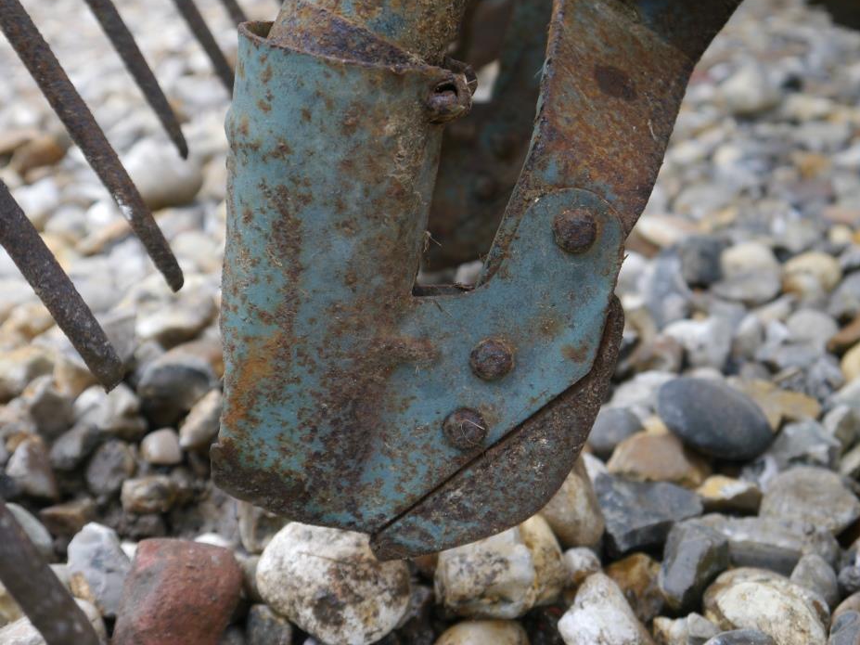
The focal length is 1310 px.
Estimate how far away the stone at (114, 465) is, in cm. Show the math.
Edges: (110, 439), (110, 497)
True size: about 3.0 cm
Apparent size = 497 - 439 = 58 px
Distance from the camera = focal length * true size / apparent size = 1310 * 3.0 / 58 = 67.8 cm
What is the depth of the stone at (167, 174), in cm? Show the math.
Edges: (124, 166), (202, 166)
True size: about 4.9 cm
Apparent size = 202 - 124 = 78 px
Distance from the camera = focal length * true size / apparent size = 1310 * 4.9 / 78 = 82.3 cm
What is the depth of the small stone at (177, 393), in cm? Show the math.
Edges: (145, 416), (206, 360)
True size: about 3.8 cm
Apparent size = sqrt((206 - 145)^2 + (416 - 360)^2) = 83 px
Distance from the camera = focal length * true size / apparent size = 1310 * 3.8 / 83 = 60.0 cm
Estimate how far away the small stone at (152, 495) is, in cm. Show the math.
Edges: (120, 494), (178, 494)
True size: about 2.4 cm
Apparent size = 178 - 120 = 58 px
Distance from the camera = focal length * true size / apparent size = 1310 * 2.4 / 58 = 54.2 cm
